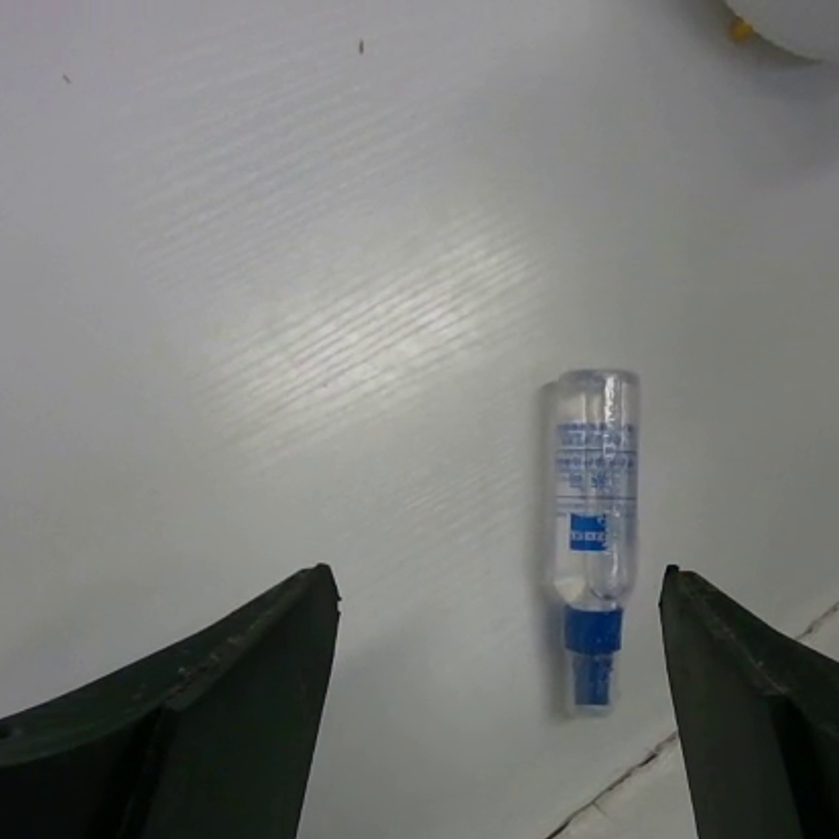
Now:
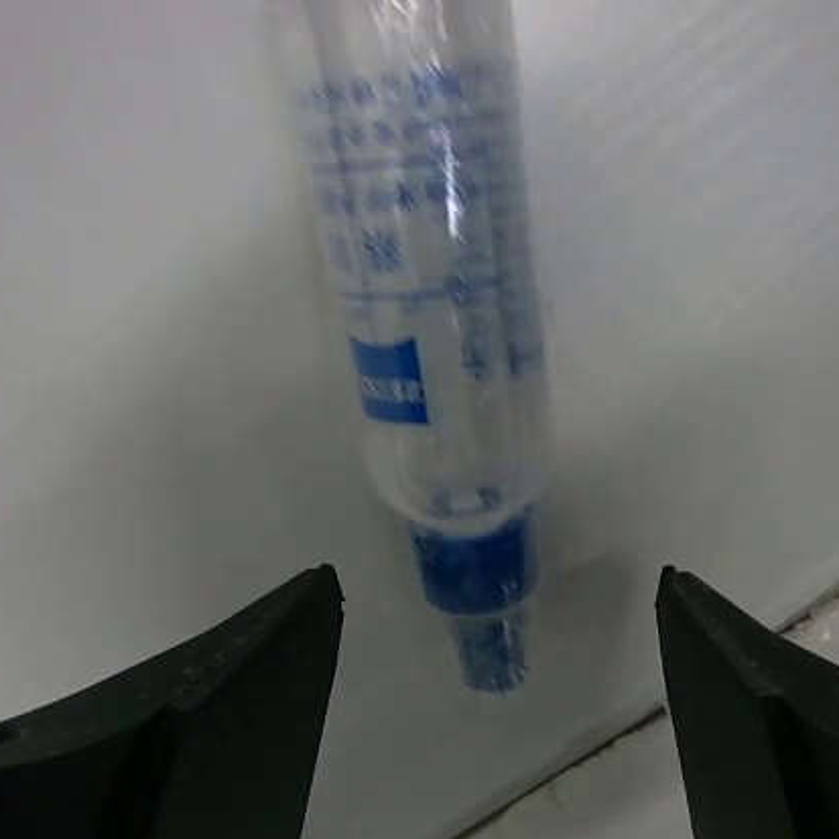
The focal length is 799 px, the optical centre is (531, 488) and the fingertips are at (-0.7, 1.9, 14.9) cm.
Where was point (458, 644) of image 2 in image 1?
[575, 674]
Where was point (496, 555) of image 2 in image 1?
[606, 623]
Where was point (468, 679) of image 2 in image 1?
[578, 698]
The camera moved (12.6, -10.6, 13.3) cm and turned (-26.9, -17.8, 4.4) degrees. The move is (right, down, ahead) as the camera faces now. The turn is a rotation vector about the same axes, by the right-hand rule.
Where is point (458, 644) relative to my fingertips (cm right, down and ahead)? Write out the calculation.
Same point in image 1: (575, 674)
Lens distortion: small
Corrected for the turn = (575, 674) rotated by (26.9, 17.8, -4.4) degrees = (843, 274)
Parallax in x = 843 - 458 = 385 px
Pixels from centre = 843 - 531 = 312 px
Depth = (focal length * move right - pixels from centre * move ahead) / parallax = (799 * 12.6 - 312 * 13.3) / 385 = (10067.4 - 4149.6) / 385 = 5917.8 / 385 = 15.4 cm
Right of the camera = (x - centre x) * depth / focal length = (458 - 531) * 15.4 / 799 = -1.4 cm
Down from the camera = (y - centre y) * depth / focal length = (644 - 488) * 15.4 / 799 = 3.0 cm
Offset = (right, down, depth) - fingertips = (-1.4, 3.0, 15.4) - (-0.7, 1.9, 14.9) = (-0.7, 1.1, 0.5) cm
If I closed now, would that point be between the fingertips? maybe
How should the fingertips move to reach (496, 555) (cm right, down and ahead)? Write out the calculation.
Same point in image 1: (606, 623)
Lens distortion: small
Corrected for the turn = (606, 623) rotated by (26.9, 17.8, -4.4) degrees = (881, 213)
Parallax in x = 881 - 496 = 385 px
Pixels from centre = 881 - 531 = 350 px
Depth = (focal length * move right - pixels from centre * move ahead) / parallax = (799 * 12.6 - 350 * 13.3) / 385 = (10067.4 - 4655) / 385 = 5412.4 / 385 = 14.1 cm
Right of the camera = (x - centre x) * depth / focal length = (496 - 531) * 14.1 / 799 = -0.6 cm
Down from the camera = (y - centre y) * depth / focal length = (555 - 488) * 14.1 / 799 = 1.2 cm
Offset = (right, down, depth) - fingertips = (-0.6, 1.2, 14.1) - (-0.7, 1.9, 14.9) = (0.1, -0.7, -0.8) cm
If I closed now, would that point be between the fingertips? maybe
